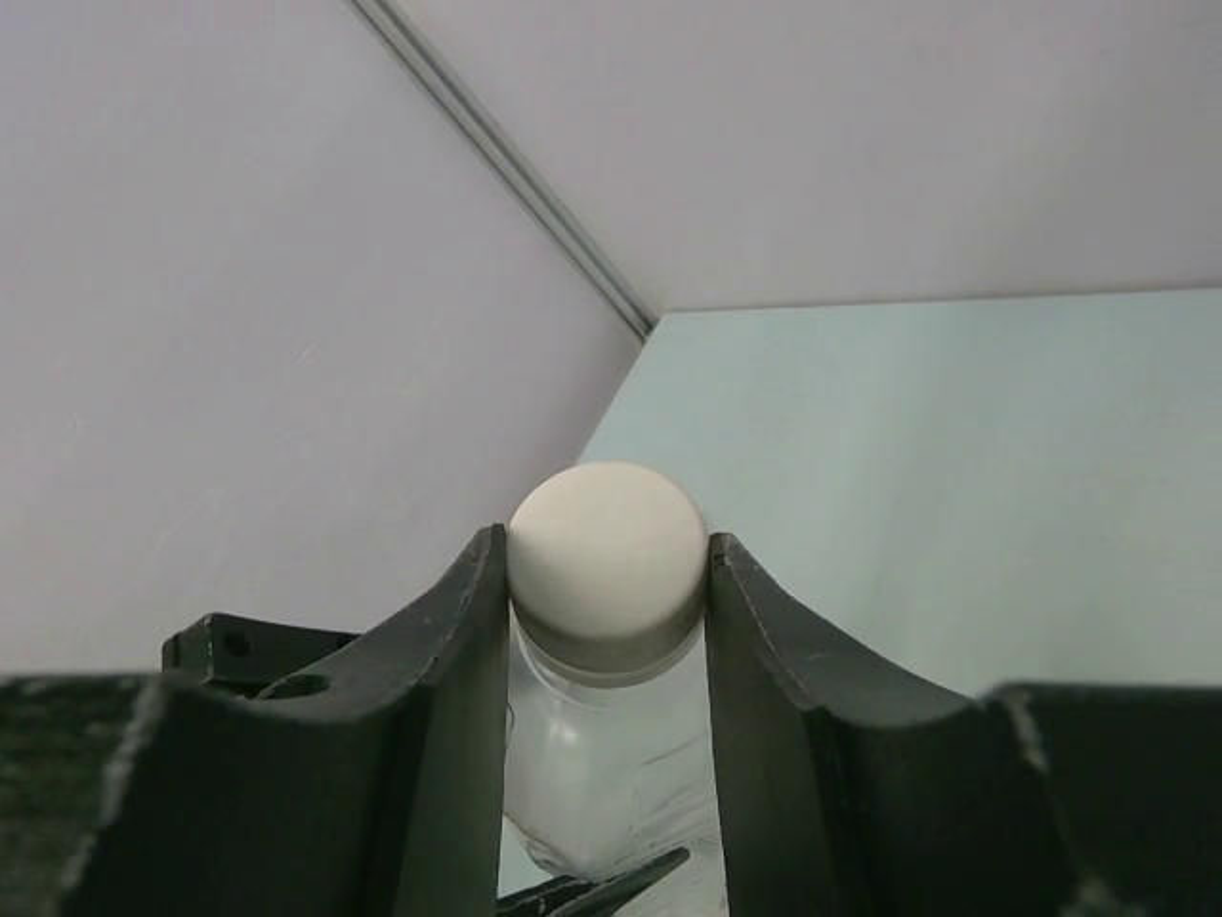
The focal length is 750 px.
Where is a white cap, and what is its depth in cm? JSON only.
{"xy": [608, 539], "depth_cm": 13.6}
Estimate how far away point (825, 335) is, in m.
0.823
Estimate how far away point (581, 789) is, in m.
0.181
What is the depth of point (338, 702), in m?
0.067
